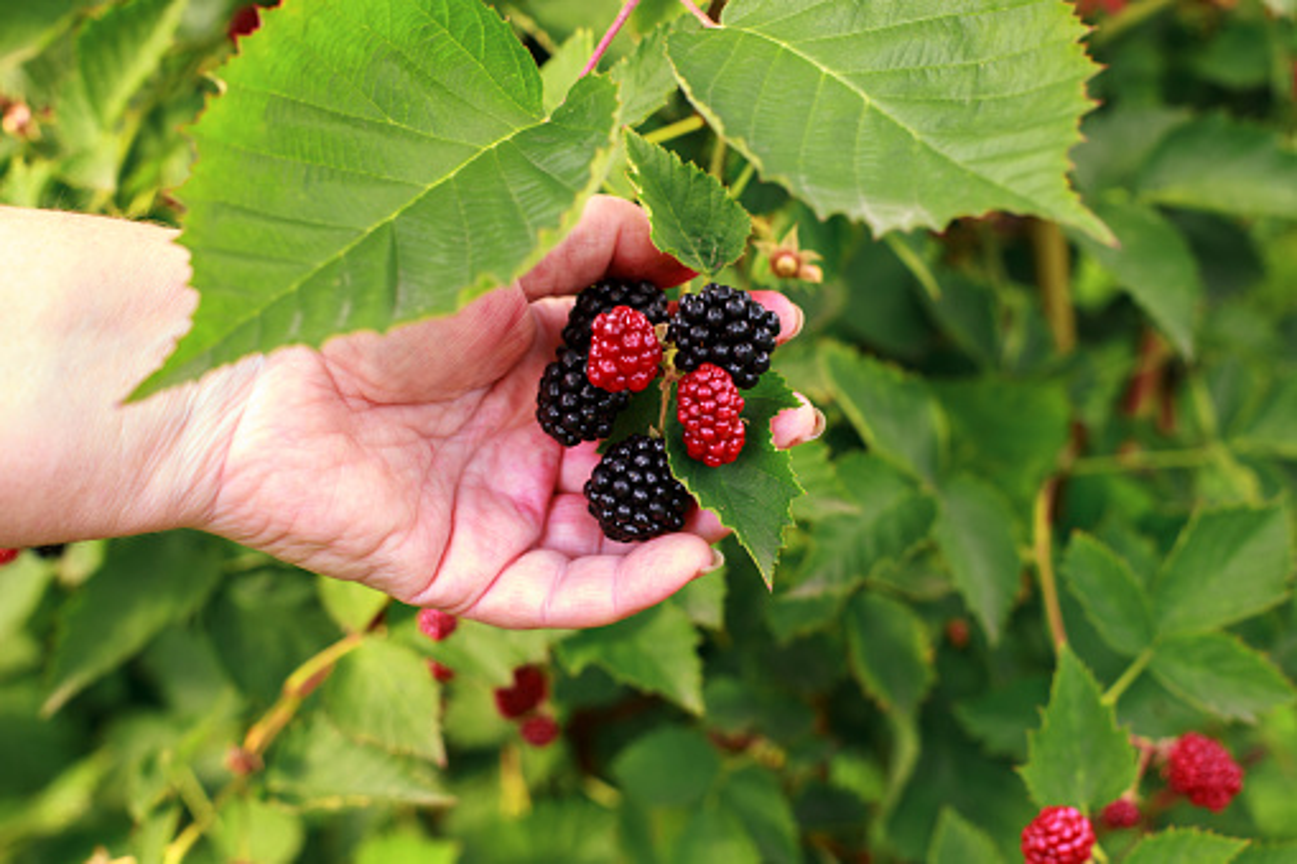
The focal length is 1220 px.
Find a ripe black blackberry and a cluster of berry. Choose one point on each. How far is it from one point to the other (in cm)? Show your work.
Ripe black blackberry: pixel (724, 332), depth ≈ 28.4 cm
Cluster of berry: pixel (628, 365), depth ≈ 28.5 cm
Gap across the image ≈ 2.4 cm
Depth gap = 28.5 - 28.4 = 0.1 cm
Total distance = sqrt(gap across the image^2 + depth gap^2) = sqrt(2.4^2 + 0.1^2) = 2.4 cm
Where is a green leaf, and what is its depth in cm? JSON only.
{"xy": [745, 477], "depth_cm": 28.9}
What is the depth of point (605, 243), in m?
0.317
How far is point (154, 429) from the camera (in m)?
0.332
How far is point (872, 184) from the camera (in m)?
0.268
